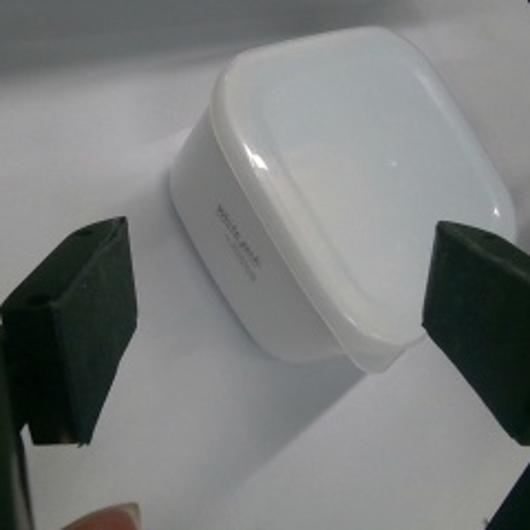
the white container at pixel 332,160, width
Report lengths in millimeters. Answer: 129 millimeters.
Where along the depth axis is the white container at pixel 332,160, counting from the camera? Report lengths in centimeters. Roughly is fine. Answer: 16 centimeters.
